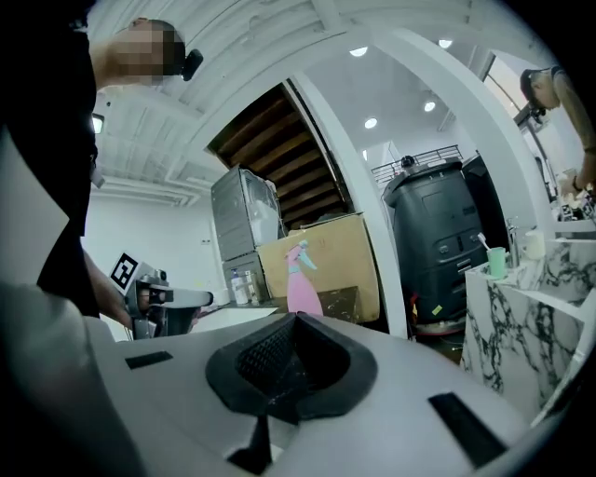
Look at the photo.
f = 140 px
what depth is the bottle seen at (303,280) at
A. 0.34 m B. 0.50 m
A.
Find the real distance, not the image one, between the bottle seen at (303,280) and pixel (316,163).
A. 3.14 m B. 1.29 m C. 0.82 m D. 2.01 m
D.
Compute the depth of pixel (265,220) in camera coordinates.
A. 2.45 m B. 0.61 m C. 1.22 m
C.
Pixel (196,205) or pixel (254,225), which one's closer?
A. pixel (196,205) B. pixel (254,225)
B.
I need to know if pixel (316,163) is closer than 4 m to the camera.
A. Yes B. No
A.
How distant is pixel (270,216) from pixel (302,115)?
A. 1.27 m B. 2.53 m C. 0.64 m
A.
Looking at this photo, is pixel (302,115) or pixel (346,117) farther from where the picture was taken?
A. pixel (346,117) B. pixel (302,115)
A.
